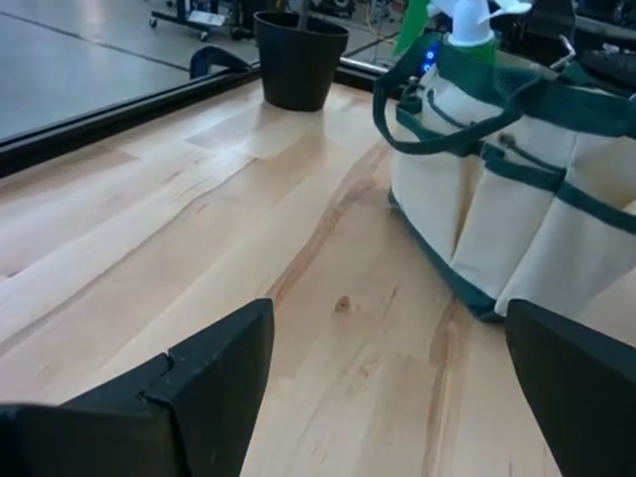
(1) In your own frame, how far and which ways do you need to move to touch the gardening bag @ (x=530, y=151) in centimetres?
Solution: 9.1 right; 2.1 up; 15.2 forward
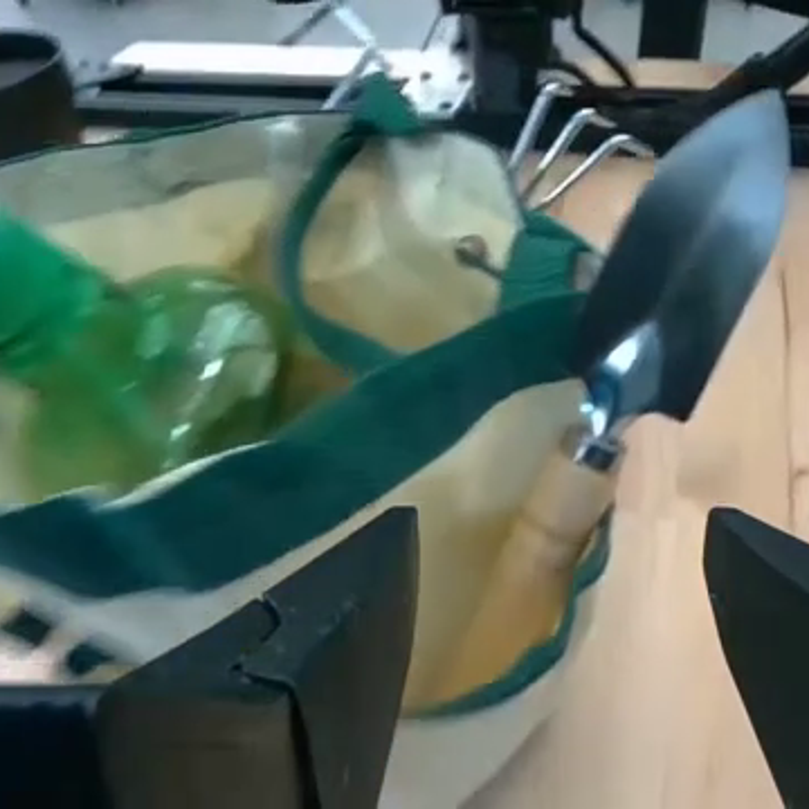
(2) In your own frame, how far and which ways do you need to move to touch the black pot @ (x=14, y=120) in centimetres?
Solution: 25.8 left; 7.0 up; 29.8 forward
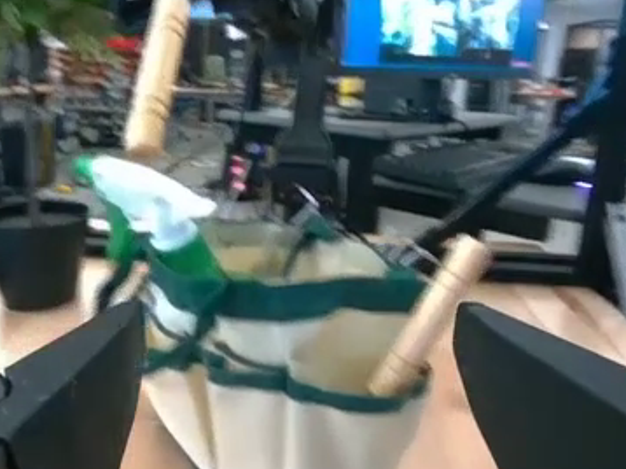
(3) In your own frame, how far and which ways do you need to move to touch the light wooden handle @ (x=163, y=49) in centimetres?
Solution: 5.4 left; 4.3 up; 19.4 forward
